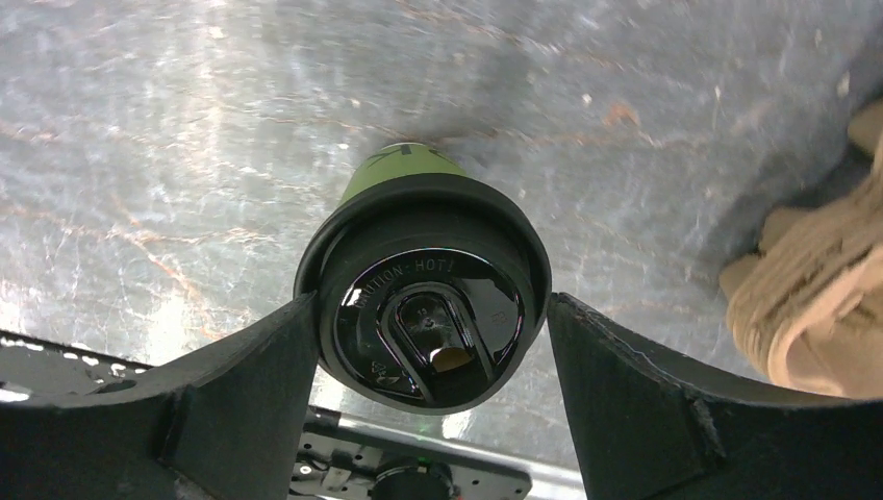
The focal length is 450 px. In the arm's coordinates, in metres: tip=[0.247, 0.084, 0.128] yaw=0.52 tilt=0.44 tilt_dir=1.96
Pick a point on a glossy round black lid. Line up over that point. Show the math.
Glossy round black lid: pixel (364, 250)
Spot straight below the gripper: (434, 302)
Error right in the picture ≈ -0.021 m
Error up in the picture ≈ 0.024 m
Picture right, in the arm's axes = (cos(yaw), sin(yaw)) = (cos(0.52), sin(0.52)) = (0.868, 0.497)
Picture up, in the arm's axes = (-sin(yaw), cos(yaw)) = (-0.497, 0.868)
Move = error right · picture right + error up · picture up = -0.021 · (0.868, 0.497) + 0.024 · (-0.497, 0.868) = (-0.030, 0.010) m
New position = tip + move = (0.247, 0.084) + (-0.030, 0.010) = (0.217, 0.094) m
Length of the move = √((-0.030)² + 0.010²) = 0.032 m
Lined up before moving (within 0.02 m)? 0.032 ≥ 0.02, so no
